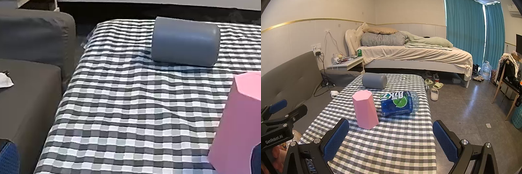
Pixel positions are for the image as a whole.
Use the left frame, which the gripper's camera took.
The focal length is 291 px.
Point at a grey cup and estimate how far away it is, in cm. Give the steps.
Position in the image: (185, 41)
Opposite edges: (151, 39), (219, 47)
Apparent size = sqrt((219 - 151)^2 + (47 - 39)^2) = 68 px
Actual size ≈ 10.4 cm
Distance from the camera = focal length * actual size / apparent size = 291 * 10.4 / 68 = 44.5 cm
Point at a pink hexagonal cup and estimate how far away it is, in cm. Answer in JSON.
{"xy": [244, 125], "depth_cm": 23.6}
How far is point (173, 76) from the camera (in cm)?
43.1
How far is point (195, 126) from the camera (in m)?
0.33
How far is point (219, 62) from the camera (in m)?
0.47
